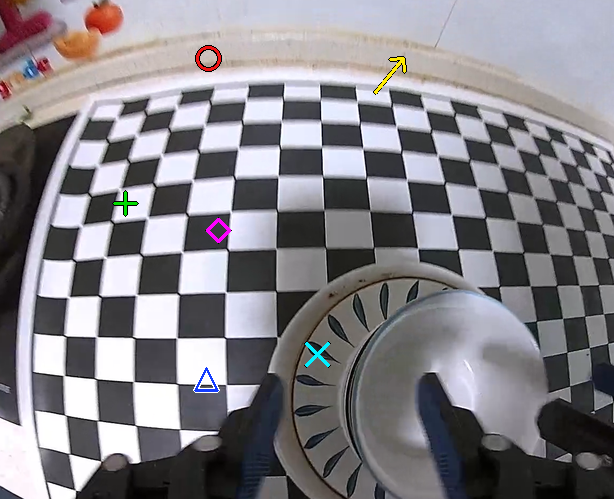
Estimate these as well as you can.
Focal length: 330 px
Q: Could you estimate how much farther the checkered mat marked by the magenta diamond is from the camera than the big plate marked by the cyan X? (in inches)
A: 3.1in
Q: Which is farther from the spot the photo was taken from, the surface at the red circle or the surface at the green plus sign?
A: The surface at the red circle
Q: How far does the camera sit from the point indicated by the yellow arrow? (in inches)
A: 15.0in
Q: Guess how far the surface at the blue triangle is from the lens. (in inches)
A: 9.8in
